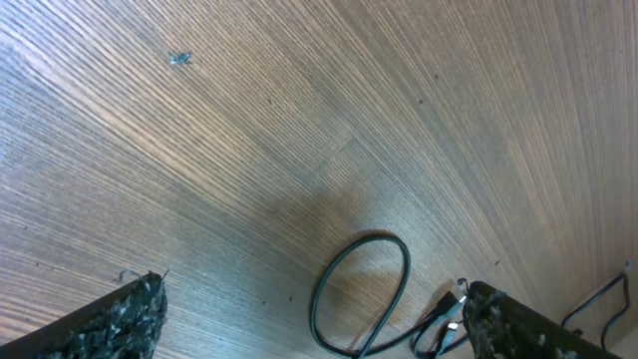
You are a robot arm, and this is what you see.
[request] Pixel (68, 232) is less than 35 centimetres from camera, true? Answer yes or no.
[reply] Yes.
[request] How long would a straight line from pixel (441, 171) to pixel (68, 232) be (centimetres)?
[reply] My estimate is 27.6 centimetres.
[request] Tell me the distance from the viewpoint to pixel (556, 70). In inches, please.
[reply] Approximately 11.2 inches.
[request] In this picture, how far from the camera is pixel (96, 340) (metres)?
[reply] 0.066 metres from the camera.
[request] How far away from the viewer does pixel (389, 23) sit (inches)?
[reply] It's 8.2 inches away.
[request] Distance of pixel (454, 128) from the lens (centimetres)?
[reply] I'd estimate 26.8 centimetres.
